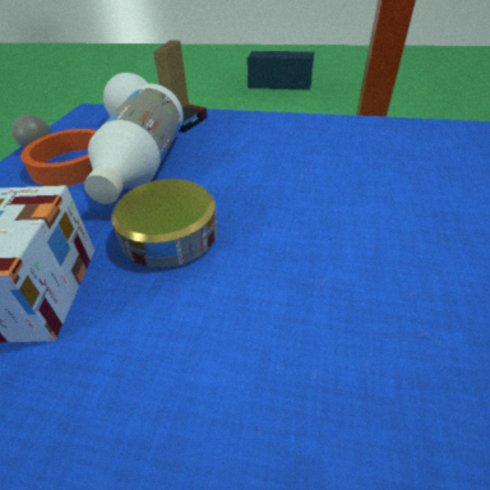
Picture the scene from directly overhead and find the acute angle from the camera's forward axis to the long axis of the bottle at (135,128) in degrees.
~7 deg

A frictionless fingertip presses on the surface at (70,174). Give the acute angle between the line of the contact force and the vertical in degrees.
~90 deg

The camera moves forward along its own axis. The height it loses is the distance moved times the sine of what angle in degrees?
~43 deg

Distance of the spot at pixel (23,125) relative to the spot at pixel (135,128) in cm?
~18 cm

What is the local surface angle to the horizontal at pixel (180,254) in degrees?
~90 deg

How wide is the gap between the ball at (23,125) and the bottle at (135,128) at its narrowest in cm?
~10 cm

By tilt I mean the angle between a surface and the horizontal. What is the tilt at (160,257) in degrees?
~90 deg

